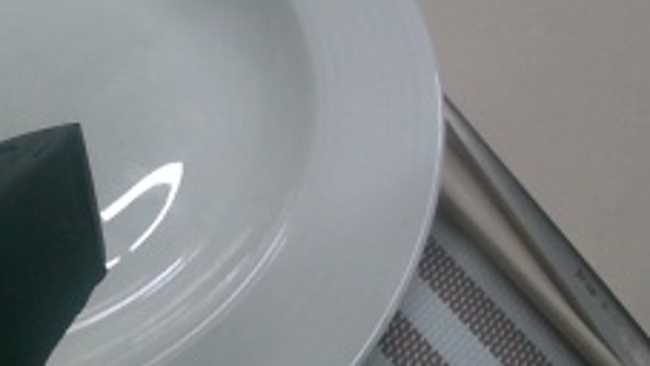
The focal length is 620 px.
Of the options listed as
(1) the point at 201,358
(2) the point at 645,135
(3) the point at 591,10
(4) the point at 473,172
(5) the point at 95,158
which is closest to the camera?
(1) the point at 201,358

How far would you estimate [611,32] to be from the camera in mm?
224

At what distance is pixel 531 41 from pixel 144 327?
0.158 metres

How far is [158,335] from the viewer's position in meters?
0.134

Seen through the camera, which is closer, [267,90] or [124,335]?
[124,335]

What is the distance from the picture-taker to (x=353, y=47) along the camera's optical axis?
0.162 meters

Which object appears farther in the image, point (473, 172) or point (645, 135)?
point (645, 135)

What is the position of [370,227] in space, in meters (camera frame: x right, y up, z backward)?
(0.010, -0.010, -0.137)

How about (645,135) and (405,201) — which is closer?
(405,201)

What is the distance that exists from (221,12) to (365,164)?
6.8cm

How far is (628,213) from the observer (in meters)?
0.189

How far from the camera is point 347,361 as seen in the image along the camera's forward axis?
120mm

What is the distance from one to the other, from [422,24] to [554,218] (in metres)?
0.071

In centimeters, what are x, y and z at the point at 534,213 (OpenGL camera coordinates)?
(6.2, -0.9, -17.9)

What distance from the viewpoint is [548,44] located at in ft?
0.708

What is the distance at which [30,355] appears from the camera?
2.89 inches

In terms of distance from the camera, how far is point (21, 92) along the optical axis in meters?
0.167

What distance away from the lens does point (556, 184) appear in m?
0.189

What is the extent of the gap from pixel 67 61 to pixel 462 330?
5.08 inches

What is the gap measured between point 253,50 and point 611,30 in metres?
0.137

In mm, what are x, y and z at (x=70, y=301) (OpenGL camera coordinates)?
(-32, -15, -81)

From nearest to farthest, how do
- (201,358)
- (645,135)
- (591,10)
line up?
(201,358) → (645,135) → (591,10)

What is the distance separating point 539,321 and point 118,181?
0.119 metres
